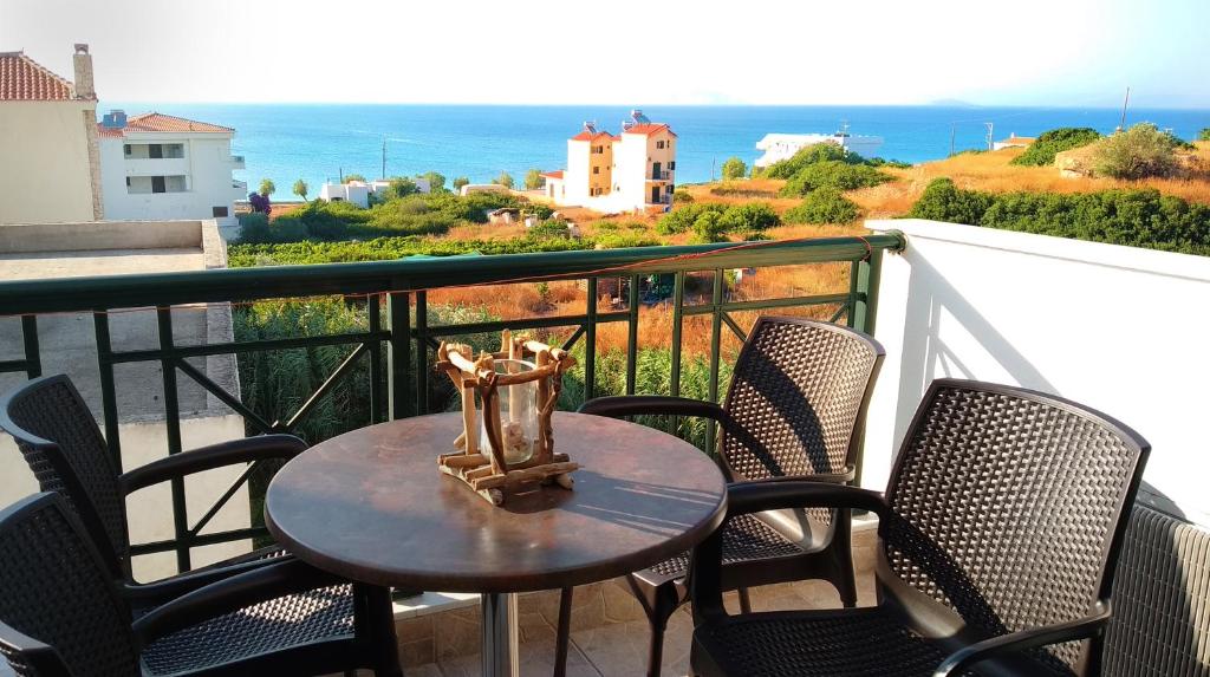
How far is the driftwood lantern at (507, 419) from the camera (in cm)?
154.4
